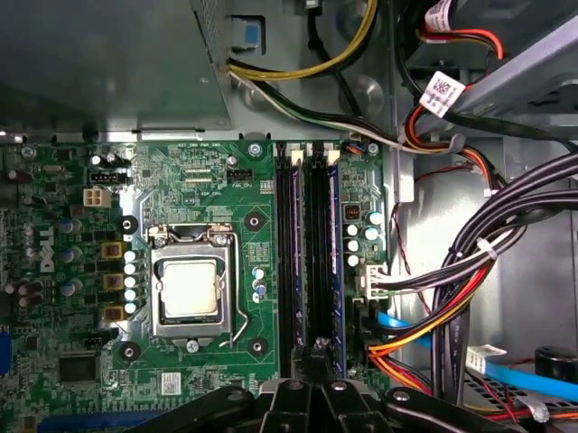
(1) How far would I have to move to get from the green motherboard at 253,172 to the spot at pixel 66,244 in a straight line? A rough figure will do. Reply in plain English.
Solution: The green motherboard at 253,172 and the spot at pixel 66,244 sit about 12 cm from each other.
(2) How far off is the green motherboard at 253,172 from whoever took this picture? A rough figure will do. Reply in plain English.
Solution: The distance from the camera to the green motherboard at 253,172 is 22 cm.
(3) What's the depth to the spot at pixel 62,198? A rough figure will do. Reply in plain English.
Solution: Along the camera's viewing axis, the spot at pixel 62,198 is 21 cm out.
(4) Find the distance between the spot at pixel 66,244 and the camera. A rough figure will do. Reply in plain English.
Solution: Seen from the camera, the spot at pixel 66,244 lies at a depth of 21 cm.
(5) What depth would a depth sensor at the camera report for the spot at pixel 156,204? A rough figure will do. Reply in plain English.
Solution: From the look of it, the spot at pixel 156,204 is 21 cm from the camera.
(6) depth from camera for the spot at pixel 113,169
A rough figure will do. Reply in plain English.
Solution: Seen from the camera, the spot at pixel 113,169 lies at a depth of 21 cm.
